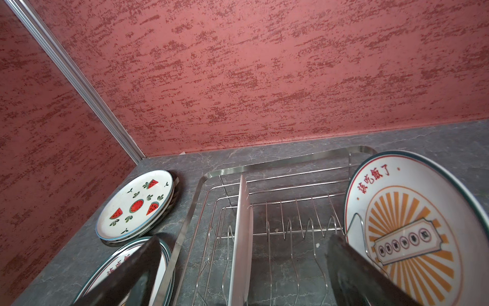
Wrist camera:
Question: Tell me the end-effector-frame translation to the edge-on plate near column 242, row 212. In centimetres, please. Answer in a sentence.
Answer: It's 0.3 centimetres to the right, 5.3 centimetres down and 7.6 centimetres forward in the gripper's frame.

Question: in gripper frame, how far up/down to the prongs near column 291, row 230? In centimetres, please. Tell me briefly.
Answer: Move the gripper 18.5 centimetres down.

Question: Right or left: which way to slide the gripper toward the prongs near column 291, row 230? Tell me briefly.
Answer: From what I can see, right.

